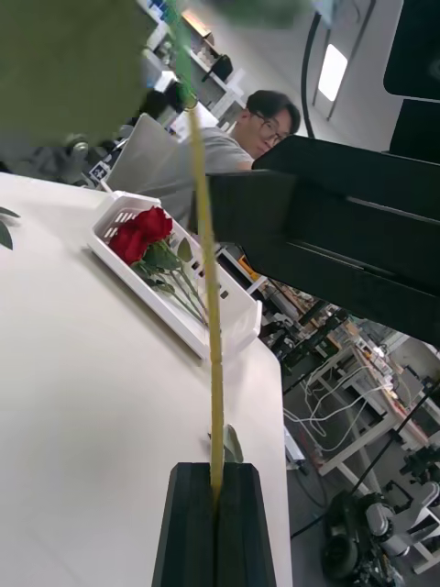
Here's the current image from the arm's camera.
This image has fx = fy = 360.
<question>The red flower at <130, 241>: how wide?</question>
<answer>around 2.3 inches</answer>
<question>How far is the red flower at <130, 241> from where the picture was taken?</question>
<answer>around 26.4 inches</answer>
